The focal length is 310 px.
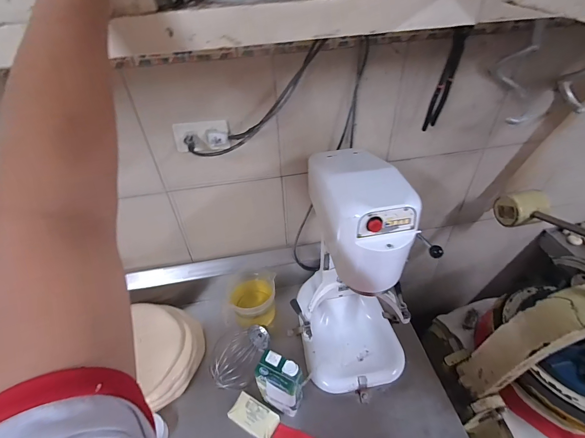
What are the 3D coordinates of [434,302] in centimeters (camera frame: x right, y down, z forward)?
(60.6, 35.6, 131.8)

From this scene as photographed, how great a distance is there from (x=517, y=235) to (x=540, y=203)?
1.459 feet

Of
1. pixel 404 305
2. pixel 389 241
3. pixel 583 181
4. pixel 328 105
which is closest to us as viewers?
pixel 389 241

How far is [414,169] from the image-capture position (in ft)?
3.216

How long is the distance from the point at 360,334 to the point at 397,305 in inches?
6.41

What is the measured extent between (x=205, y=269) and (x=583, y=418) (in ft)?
3.258

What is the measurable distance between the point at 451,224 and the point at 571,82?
19.59 inches

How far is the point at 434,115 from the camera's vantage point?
72.8 cm

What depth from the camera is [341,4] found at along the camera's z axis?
39.7cm

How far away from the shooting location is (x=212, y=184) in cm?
81.9

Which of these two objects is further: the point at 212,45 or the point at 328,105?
the point at 328,105

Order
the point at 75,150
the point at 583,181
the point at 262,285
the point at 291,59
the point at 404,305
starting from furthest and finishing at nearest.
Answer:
the point at 583,181
the point at 262,285
the point at 404,305
the point at 291,59
the point at 75,150

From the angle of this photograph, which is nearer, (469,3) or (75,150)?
(75,150)

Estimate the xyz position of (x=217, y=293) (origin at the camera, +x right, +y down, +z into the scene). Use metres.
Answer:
(-0.246, 0.246, 1.018)

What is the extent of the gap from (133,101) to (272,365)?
2.067 feet

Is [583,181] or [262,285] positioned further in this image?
[583,181]

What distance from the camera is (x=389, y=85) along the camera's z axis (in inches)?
28.59

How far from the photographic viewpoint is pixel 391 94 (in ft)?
2.424

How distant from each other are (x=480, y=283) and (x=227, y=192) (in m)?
1.166

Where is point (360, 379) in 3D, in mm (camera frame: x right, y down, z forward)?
(176, 419, 804)

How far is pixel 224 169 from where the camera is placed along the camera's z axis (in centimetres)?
79.0

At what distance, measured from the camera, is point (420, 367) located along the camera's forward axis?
834mm

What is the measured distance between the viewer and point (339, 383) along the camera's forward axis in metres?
0.810
